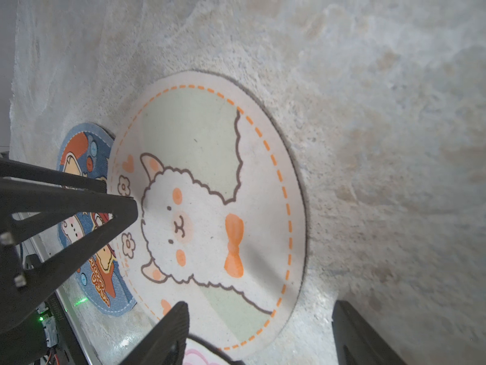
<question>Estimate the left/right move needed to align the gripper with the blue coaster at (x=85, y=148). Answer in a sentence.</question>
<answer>The lateral move that lines the hand up with the blue coaster at (x=85, y=148) is 17.9 cm to the left.</answer>
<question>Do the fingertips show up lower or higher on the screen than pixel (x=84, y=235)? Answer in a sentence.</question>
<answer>The fingertips are lower in the photo.</answer>
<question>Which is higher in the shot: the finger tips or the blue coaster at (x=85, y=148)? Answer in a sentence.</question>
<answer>In the shot, the blue coaster at (x=85, y=148) appears higher than the finger tips.</answer>
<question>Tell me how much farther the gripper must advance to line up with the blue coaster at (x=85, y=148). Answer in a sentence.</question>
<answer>Measured along the approach axis, the fingertips are short of the blue coaster at (x=85, y=148) by 13.7 cm.</answer>
